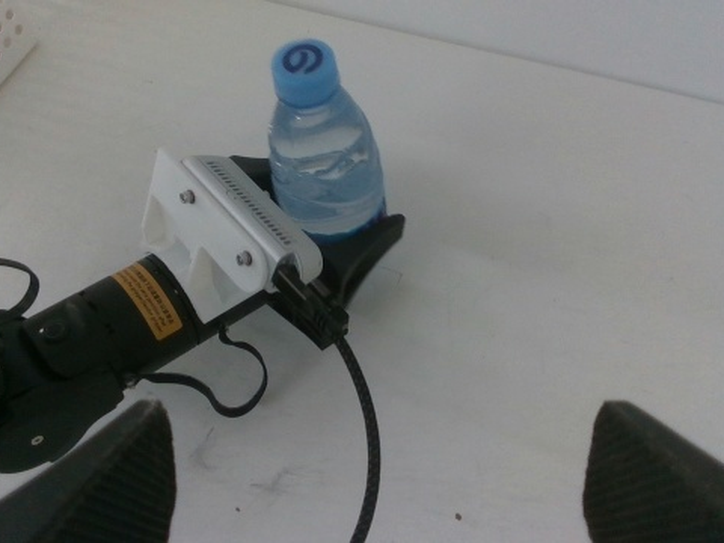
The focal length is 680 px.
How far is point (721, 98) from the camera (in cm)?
50.0
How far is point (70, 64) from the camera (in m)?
0.58
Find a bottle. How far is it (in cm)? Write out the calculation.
Position in the image: (323, 157)
Opposite edges: (270, 151), (369, 131)
Size in pixels = sqrt((369 - 270)^2 + (151 - 131)^2) = 101 px
Physical size ≈ 5.1 cm
Depth = focal length * physical size / size in pixels = 680 * 5.1 / 101 = 34.3 cm
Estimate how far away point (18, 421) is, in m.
0.29
